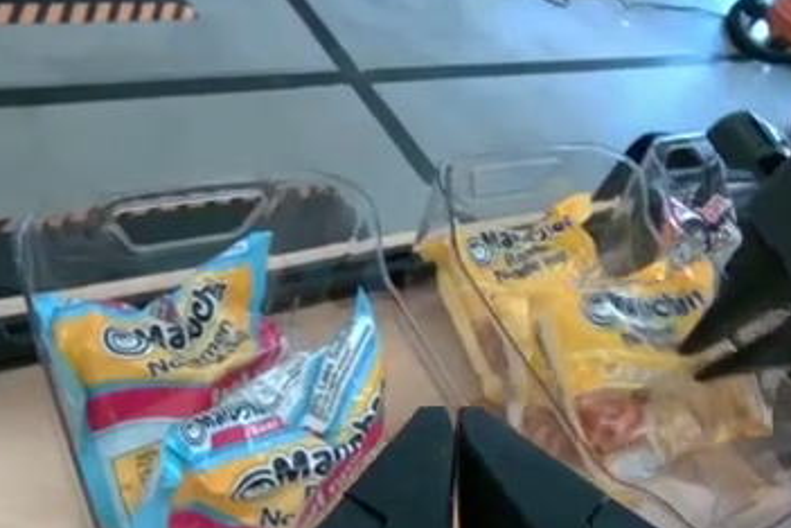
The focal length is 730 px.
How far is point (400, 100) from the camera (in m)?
1.98
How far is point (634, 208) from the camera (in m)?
0.53
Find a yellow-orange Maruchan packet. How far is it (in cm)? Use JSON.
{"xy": [499, 262], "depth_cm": 45.7}
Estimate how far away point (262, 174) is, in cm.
162.0
